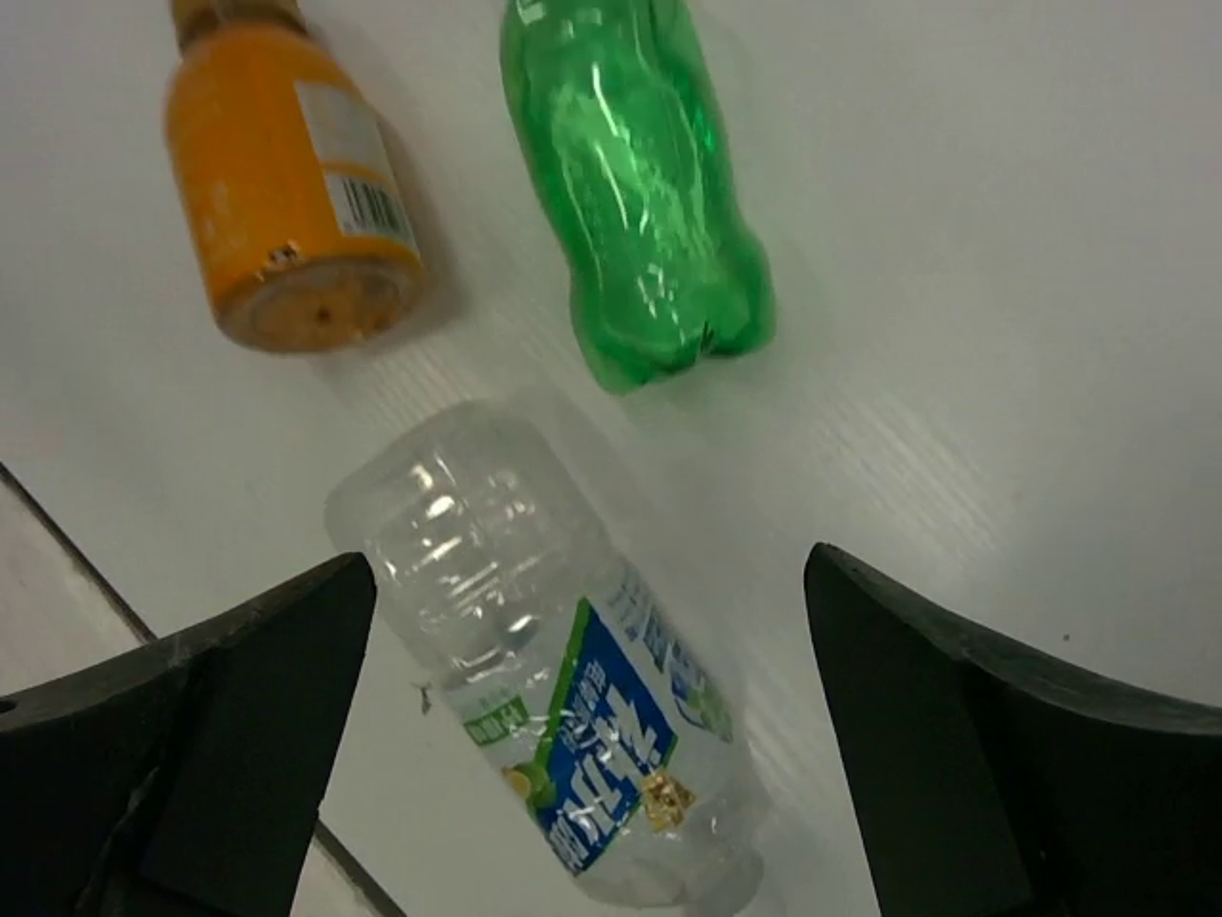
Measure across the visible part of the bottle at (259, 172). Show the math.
Real size: about 6.2 cm
Edge pixels: (182, 194), (381, 140)
Size in the image = sqrt((381 - 182)^2 + (194 - 140)^2) = 206 px
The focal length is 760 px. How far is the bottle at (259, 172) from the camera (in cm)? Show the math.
Distance = focal length * real size / size in the image = 760 * 6.2 / 206 = 22.9 cm
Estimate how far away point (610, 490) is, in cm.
28.0
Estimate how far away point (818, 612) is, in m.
0.140
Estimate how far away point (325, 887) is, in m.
0.311
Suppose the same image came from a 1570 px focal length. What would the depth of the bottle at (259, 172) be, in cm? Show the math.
Distance = focal length * real size / size in the image = 1570 * 6.2 / 206 = 47.3 cm
